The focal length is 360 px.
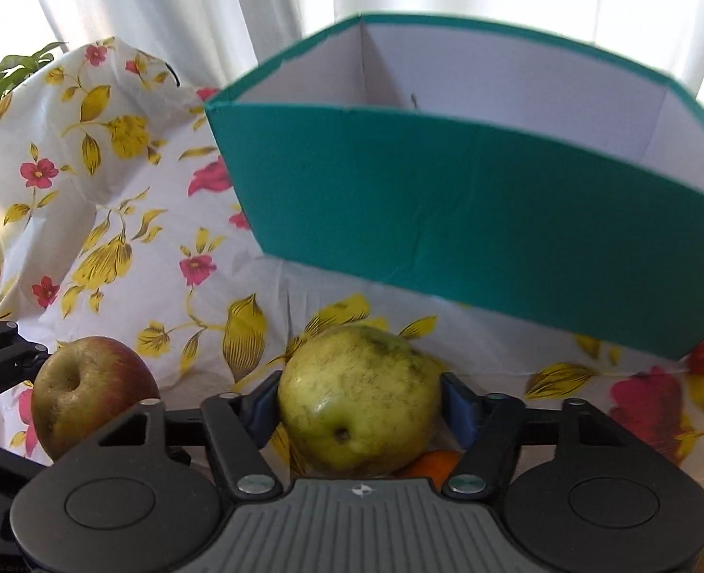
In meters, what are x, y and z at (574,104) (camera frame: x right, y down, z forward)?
(0.190, -0.158, 0.236)

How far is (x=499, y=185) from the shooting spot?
0.394ft

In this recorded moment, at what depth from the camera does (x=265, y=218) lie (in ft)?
0.645

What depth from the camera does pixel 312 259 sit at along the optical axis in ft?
0.695

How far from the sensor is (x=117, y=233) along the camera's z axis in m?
0.275

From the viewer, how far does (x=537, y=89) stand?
0.243 metres

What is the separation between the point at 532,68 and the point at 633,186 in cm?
20.8

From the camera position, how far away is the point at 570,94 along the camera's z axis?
9.09 inches

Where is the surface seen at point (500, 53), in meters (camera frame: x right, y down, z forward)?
(0.122, -0.194, 0.232)

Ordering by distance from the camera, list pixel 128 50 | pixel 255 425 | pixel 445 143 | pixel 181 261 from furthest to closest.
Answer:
pixel 128 50 > pixel 181 261 > pixel 445 143 > pixel 255 425

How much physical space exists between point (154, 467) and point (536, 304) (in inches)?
6.81

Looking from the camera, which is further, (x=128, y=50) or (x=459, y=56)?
(x=128, y=50)

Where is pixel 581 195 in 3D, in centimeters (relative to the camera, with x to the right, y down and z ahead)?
(8.2, -3.3, 10.6)

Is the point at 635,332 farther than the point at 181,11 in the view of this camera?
No

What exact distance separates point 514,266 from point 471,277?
0.024 m

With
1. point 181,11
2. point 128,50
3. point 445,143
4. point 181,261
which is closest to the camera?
point 445,143

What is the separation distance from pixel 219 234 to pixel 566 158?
224mm

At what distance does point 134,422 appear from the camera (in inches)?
2.83

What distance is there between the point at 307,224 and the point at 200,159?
211mm

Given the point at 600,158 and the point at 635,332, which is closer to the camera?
the point at 600,158

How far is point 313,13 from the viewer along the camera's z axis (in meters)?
0.333

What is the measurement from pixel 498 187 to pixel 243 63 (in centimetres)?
46.3

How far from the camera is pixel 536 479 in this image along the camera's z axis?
5.3cm
